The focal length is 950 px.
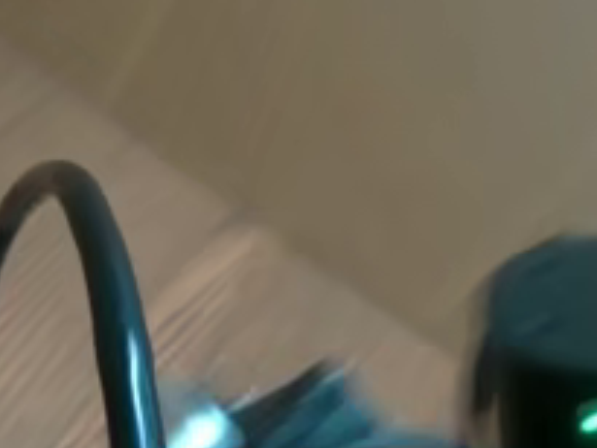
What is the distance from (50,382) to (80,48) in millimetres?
384

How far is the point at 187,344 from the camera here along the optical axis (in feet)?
2.451

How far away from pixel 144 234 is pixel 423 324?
0.288m

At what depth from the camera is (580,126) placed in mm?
819

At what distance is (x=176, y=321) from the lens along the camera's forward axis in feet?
2.491

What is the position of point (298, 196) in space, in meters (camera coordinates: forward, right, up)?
(0.907, -0.004, 0.025)

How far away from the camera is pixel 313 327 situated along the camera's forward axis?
0.854 meters

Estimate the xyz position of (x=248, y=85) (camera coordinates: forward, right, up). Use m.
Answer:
(0.875, -0.048, 0.124)

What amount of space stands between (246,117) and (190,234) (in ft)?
0.395

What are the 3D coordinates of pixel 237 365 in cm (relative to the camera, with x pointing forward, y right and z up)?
(76.0, -5.1, -11.5)

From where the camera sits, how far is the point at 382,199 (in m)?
0.887

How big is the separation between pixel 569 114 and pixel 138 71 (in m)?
0.381

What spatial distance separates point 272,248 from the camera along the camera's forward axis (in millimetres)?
914

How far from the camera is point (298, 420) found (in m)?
0.211

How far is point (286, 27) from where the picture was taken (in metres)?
0.846

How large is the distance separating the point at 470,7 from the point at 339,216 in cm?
21.8

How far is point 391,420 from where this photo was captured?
0.817 meters
